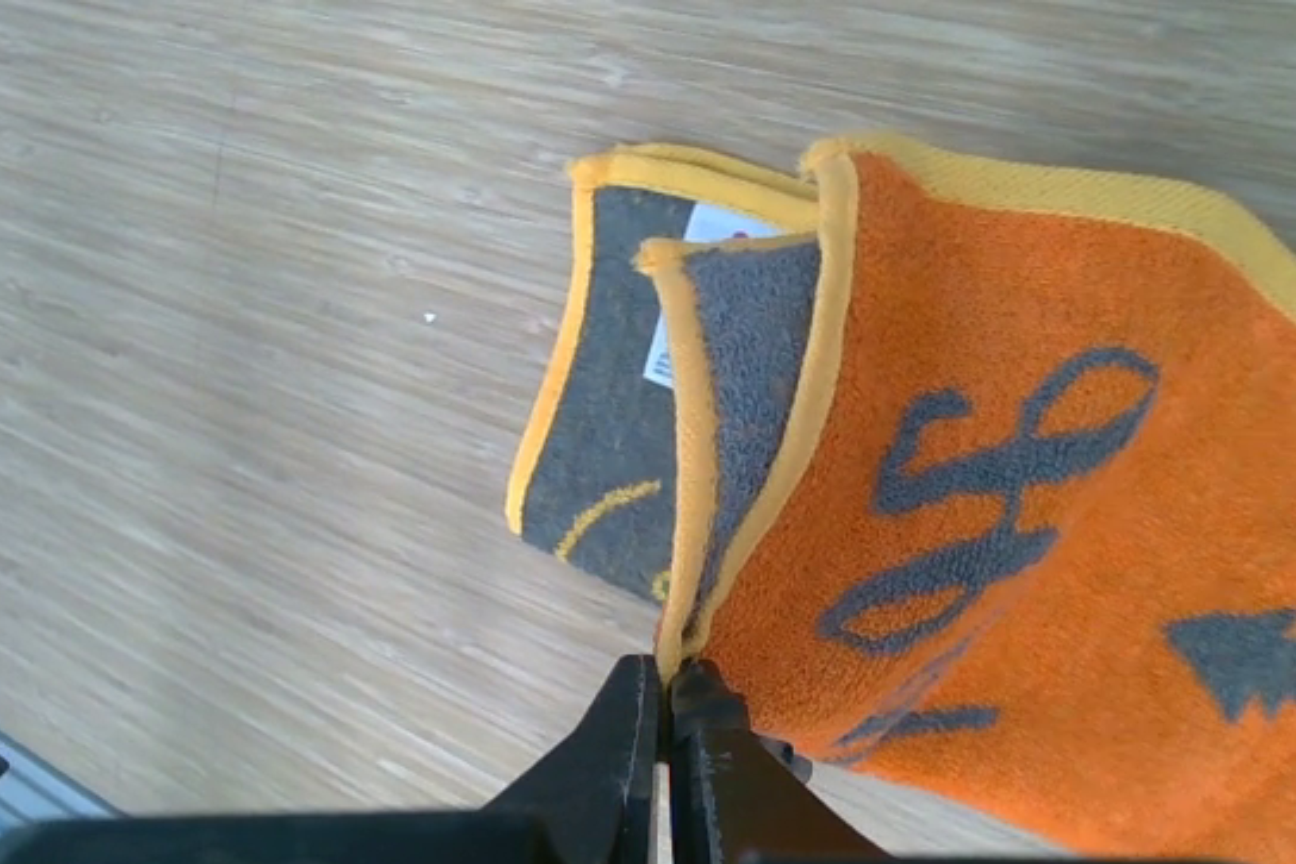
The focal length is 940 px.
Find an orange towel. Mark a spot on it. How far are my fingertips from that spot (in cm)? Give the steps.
Where the fingertips would meet: at (667, 683), depth ≈ 14.9 cm
Orange towel: at (1075, 558), depth ≈ 22.2 cm
Ahead = object depth - fingertip depth = 22.2 - 14.9 = 7.3 cm
Right of the fingertips ≈ 9.6 cm
Down from the fingertips ≈ -2.1 cm
Total distance = √(ahead² + right² + down²) = √(7.3² + 9.6² + (-2.1)²) = 12.2 cm
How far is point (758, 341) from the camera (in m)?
0.166
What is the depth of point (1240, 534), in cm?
21.0
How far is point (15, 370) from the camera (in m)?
0.416
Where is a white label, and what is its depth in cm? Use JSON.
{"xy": [711, 224], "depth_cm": 24.5}
